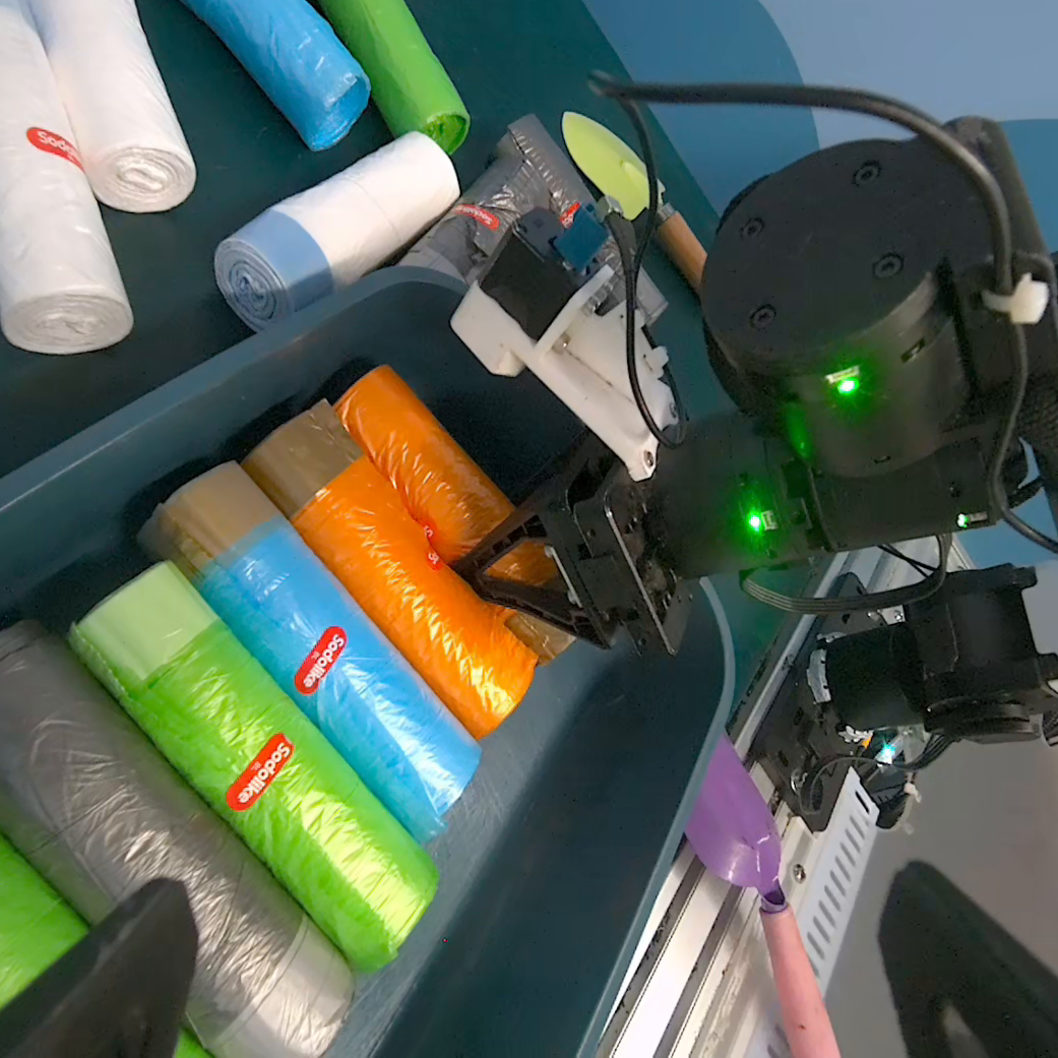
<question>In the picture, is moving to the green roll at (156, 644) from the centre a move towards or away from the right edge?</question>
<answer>away from</answer>
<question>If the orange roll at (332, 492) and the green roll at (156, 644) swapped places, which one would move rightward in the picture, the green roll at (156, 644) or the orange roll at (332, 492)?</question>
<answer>the green roll</answer>
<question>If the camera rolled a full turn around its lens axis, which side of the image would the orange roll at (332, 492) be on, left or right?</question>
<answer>left</answer>
